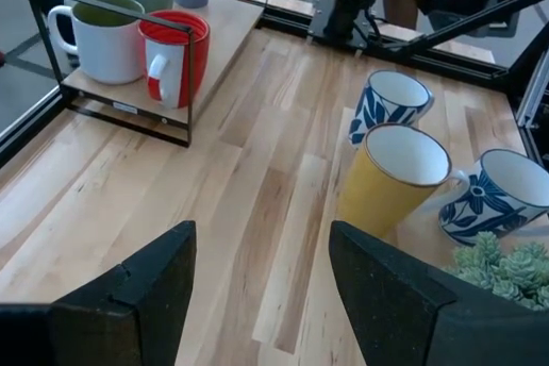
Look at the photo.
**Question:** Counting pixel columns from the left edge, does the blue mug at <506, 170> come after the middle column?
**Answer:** yes

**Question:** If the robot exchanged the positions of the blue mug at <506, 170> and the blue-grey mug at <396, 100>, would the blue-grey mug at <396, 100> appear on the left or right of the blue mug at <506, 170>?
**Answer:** right

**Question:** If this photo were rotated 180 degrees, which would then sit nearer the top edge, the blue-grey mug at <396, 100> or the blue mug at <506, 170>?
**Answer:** the blue mug

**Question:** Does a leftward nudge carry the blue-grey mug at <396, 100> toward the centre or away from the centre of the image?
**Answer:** toward the centre

